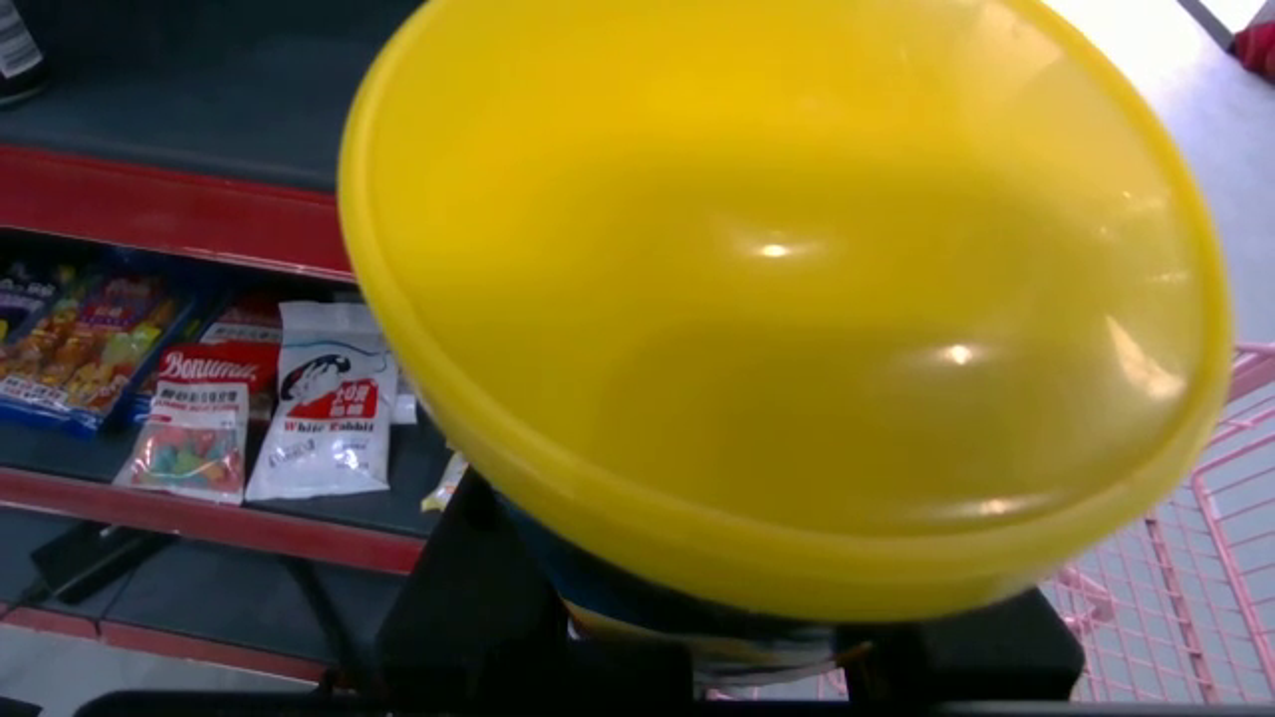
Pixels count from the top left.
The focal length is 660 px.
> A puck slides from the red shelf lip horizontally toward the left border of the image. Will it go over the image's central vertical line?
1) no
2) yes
1
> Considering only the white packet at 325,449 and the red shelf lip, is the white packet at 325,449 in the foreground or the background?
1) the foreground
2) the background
2
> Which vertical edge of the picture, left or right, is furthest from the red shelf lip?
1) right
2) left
1
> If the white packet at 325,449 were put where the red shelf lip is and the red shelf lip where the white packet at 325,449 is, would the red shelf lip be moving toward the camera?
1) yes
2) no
2
